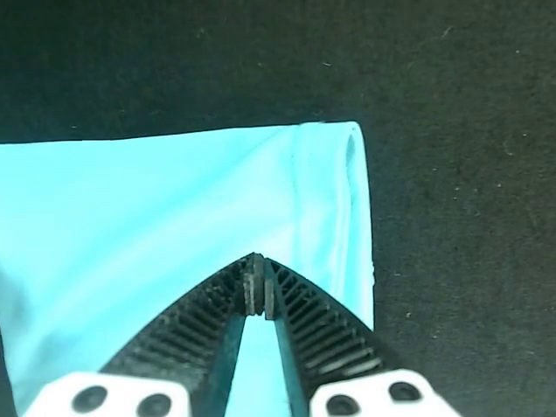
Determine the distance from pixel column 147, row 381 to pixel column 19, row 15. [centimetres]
17.3 centimetres
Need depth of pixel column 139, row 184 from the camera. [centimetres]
17.1 centimetres
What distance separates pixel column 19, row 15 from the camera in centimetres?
17.0 centimetres
